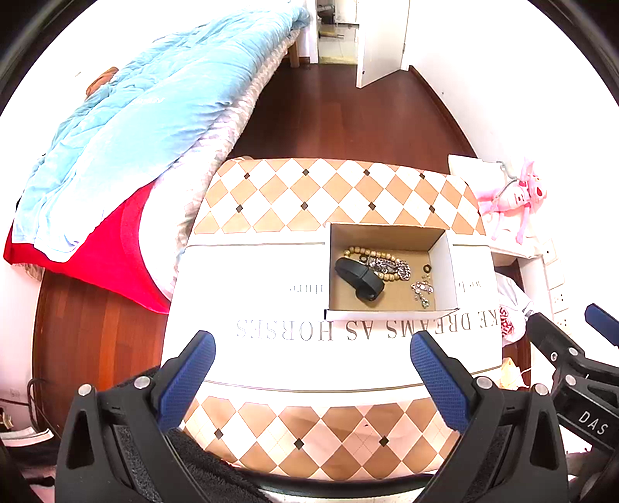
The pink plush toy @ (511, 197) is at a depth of 62.0 cm.
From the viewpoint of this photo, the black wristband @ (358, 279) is 31.1 cm away.
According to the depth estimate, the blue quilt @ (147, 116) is 34.5 cm from the camera.
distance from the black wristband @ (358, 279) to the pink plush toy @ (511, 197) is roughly 78.7 cm
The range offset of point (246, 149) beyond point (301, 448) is 87.5 cm.
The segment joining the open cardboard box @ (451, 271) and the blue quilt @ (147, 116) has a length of 63.7 cm.
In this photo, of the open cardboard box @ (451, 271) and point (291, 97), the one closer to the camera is the open cardboard box @ (451, 271).
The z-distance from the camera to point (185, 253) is 39.0 cm.
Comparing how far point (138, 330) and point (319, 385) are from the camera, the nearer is point (319, 385).
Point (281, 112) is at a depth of 127.0 cm.
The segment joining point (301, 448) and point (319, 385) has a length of 10.2 cm.
